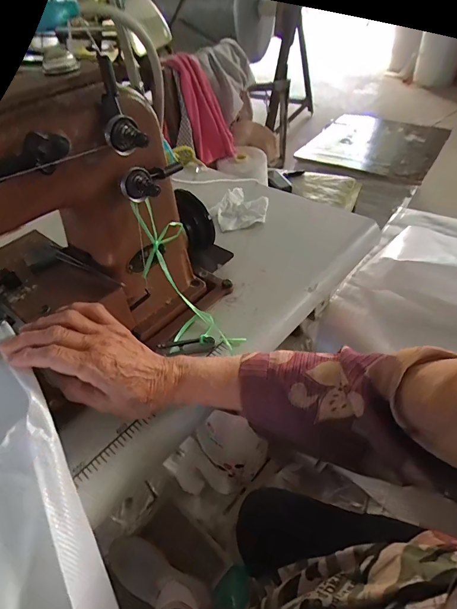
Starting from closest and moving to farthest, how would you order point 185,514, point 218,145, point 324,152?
point 185,514 < point 218,145 < point 324,152

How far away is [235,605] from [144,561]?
23.8 cm

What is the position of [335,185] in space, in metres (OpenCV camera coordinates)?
(0.365, -0.405, 1.288)

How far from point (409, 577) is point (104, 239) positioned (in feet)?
1.536

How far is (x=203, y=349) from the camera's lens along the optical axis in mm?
448

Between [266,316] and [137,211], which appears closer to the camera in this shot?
[137,211]

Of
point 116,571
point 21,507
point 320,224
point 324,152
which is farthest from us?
point 324,152

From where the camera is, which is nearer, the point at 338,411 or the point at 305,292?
the point at 338,411

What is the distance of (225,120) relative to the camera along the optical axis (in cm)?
114.5

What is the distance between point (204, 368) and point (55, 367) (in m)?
0.136

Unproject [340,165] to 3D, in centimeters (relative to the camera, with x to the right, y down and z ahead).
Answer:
(50.4, -62.1, 169.5)

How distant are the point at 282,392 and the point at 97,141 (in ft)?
0.945

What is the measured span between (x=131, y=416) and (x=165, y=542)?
2.209 feet

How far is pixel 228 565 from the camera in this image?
0.874 meters

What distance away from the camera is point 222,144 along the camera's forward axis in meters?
1.181

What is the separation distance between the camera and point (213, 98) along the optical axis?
1.158m

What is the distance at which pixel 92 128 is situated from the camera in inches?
13.06

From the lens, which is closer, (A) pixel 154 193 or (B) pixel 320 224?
(A) pixel 154 193

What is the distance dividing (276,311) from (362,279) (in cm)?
33.3

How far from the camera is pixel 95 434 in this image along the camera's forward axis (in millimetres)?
382

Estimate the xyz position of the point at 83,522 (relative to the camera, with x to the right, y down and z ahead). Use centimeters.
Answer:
(-12.1, 18.1, 31.4)

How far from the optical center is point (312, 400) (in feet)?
1.181

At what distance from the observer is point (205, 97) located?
3.712 ft
